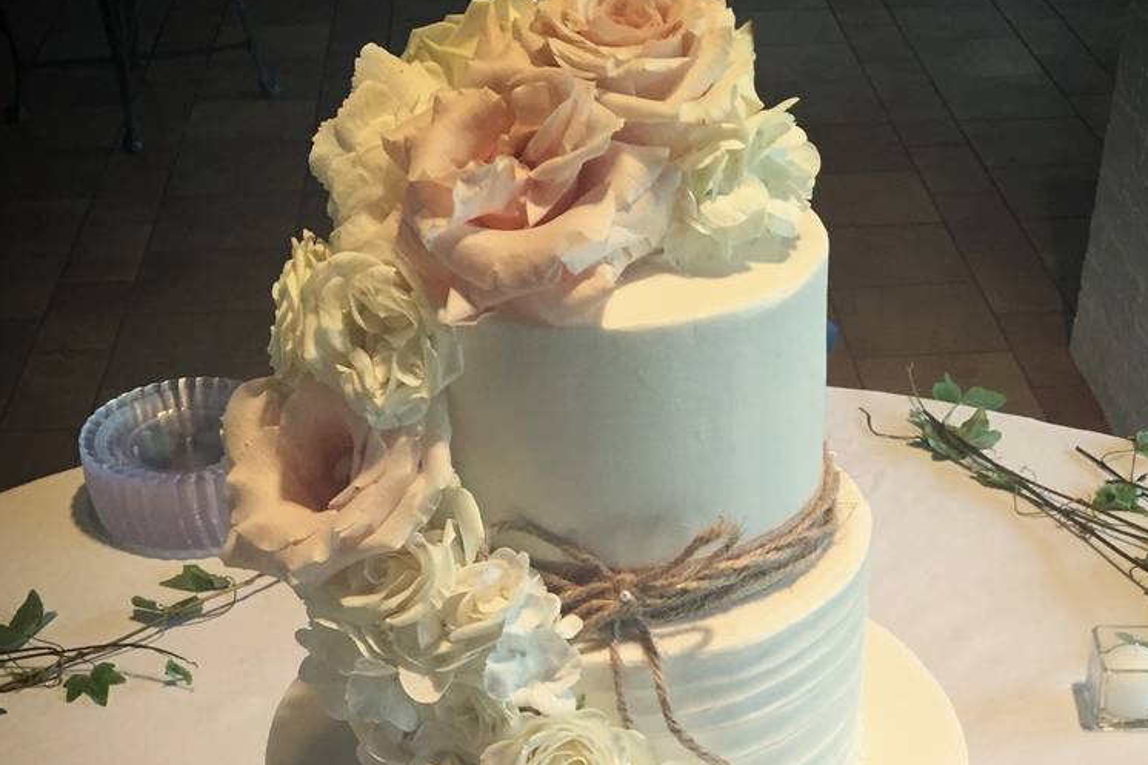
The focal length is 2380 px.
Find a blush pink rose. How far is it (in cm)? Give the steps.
Location: (527, 197)
Edge pixels: (407, 197), (671, 200)
Size in the image = √((671 − 407)² + (200 − 197)²) = 264 px
True size ≈ 10.5 cm
Depth = focal length × true size / size in the image = 2380 × 10.5 / 264 = 94.7 cm
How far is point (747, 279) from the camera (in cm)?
99.4
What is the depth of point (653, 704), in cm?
102.1
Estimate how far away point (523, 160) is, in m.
0.957
